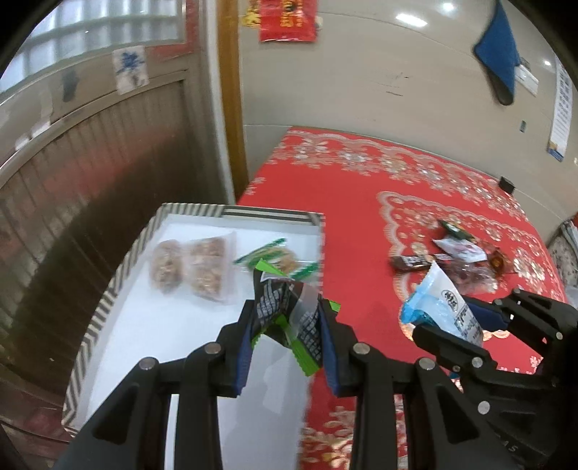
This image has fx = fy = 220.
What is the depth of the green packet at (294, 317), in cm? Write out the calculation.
Physical span ~ 3.1 cm
Edges: (253, 317), (318, 317)
Apparent span = 318 - 253 = 65 px
Distance = focal length * physical span / apparent span = 220 * 3.1 / 65 = 10.5 cm
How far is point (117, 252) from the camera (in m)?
0.302
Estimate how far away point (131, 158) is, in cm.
29.5
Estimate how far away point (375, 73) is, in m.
0.441
